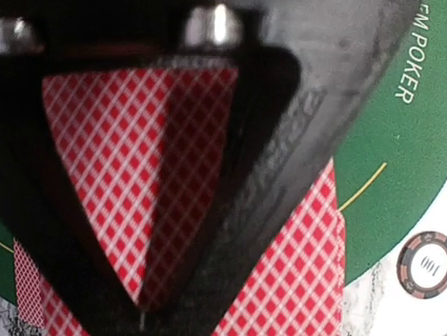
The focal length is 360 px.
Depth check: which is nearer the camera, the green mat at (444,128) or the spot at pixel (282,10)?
The spot at pixel (282,10)
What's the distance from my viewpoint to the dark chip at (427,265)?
179 millimeters
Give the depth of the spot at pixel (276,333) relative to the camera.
63 millimeters
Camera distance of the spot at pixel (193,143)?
67 millimeters
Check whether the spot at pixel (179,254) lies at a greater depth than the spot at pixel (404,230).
No
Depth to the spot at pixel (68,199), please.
48 millimeters
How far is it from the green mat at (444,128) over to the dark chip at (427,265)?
79 millimeters
